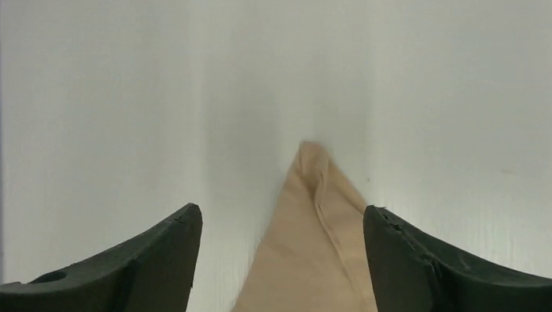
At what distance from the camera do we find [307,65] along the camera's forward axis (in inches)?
11.58

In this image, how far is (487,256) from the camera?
25.8 centimetres

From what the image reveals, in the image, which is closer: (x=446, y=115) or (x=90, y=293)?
(x=90, y=293)

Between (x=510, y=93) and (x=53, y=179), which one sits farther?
(x=53, y=179)

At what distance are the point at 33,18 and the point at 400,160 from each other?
369 millimetres

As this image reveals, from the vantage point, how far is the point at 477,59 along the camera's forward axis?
268 millimetres

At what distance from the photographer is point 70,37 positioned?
0.34 meters

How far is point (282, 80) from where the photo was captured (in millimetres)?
297

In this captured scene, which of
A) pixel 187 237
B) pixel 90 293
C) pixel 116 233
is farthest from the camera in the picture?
pixel 116 233

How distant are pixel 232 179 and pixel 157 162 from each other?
0.07 metres

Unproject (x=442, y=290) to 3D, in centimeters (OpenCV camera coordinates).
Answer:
(3.7, 3.0, 7.3)

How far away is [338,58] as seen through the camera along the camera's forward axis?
28.9 centimetres

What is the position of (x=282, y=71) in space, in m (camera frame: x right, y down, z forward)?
(0.006, -0.072, 0.298)

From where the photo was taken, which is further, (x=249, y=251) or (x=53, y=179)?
(x=53, y=179)

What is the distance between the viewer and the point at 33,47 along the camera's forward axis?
0.34 metres

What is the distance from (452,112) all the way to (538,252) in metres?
0.13

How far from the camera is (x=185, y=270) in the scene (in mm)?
123

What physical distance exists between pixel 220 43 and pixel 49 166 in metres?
0.20

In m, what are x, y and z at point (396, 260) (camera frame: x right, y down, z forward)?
(0.038, 0.033, 0.104)

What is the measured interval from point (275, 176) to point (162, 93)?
0.423ft

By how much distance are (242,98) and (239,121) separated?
0.02 m

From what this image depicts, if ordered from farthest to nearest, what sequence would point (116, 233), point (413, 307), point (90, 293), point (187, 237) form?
point (116, 233) → point (187, 237) → point (413, 307) → point (90, 293)

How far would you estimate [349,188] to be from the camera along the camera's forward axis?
28.1 centimetres
